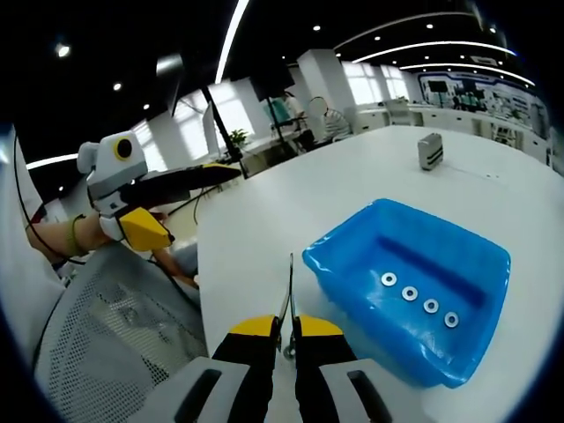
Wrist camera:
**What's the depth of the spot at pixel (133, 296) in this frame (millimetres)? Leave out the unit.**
149

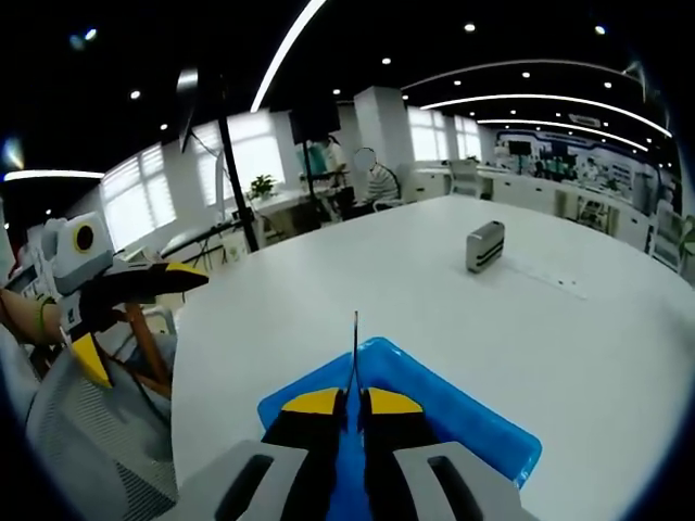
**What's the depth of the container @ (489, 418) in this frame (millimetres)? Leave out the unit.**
106

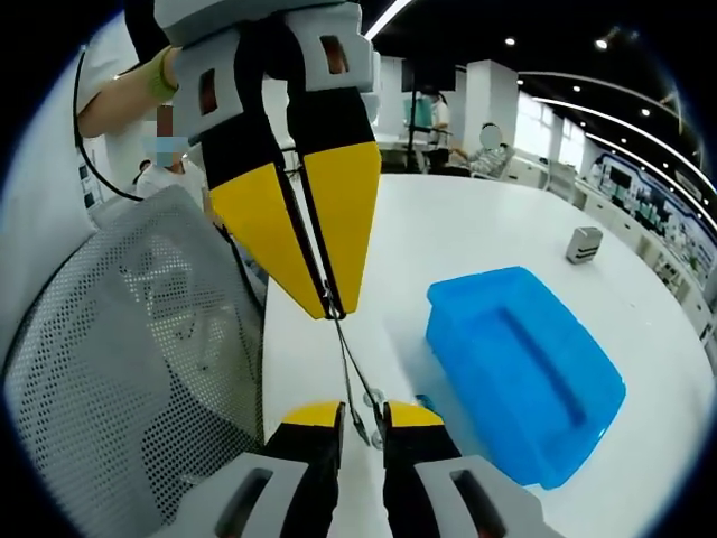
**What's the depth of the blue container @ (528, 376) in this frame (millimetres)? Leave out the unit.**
157

